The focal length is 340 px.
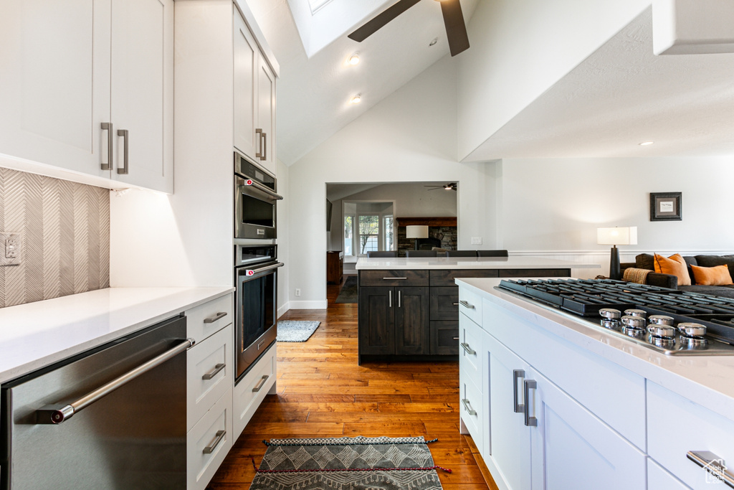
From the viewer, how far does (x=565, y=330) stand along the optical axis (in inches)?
30.6

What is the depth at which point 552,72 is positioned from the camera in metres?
2.38

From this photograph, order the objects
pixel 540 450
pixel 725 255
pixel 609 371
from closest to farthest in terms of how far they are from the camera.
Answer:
pixel 609 371 → pixel 540 450 → pixel 725 255

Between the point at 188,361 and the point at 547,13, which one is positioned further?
the point at 547,13

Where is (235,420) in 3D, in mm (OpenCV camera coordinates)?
(-616, 819, 1571)

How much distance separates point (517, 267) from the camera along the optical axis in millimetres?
2650

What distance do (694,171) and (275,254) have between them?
19.1 feet

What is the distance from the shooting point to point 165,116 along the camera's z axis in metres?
1.53

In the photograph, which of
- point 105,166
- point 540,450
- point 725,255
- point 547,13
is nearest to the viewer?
point 540,450

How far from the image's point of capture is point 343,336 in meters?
3.64

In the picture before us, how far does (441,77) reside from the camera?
5039 millimetres

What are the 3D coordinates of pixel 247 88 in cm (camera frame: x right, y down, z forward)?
(-63, -82, 176)

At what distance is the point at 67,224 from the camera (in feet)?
4.64

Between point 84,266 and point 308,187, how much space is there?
12.0ft

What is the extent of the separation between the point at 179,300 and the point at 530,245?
4.63m

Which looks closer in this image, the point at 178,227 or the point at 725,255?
the point at 178,227

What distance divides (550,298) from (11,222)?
6.08ft

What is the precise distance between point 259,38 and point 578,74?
2027 millimetres

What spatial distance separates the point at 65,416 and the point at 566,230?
5.35 metres

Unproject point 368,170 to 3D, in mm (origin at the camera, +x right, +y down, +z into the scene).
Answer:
(27, -1111, 5000)

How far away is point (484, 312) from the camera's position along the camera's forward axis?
142cm

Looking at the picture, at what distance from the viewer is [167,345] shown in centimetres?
106

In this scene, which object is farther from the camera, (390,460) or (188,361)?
(390,460)
